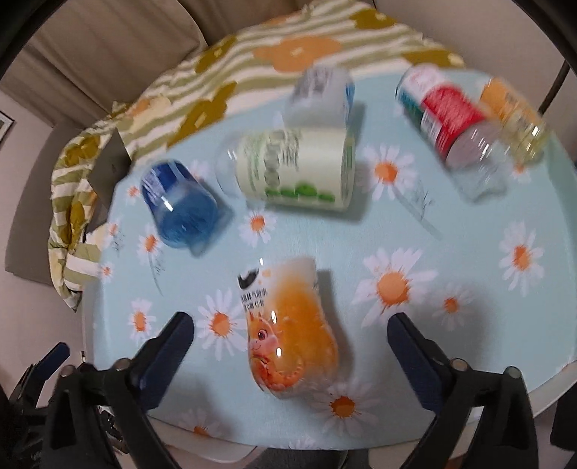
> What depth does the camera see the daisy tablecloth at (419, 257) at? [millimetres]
Roughly 160 millimeters.
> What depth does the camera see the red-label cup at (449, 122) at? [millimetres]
Roughly 134 millimeters.
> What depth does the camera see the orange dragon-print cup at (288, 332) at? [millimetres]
Roughly 122 millimeters.
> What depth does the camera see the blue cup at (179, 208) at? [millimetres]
Roughly 188 millimeters.
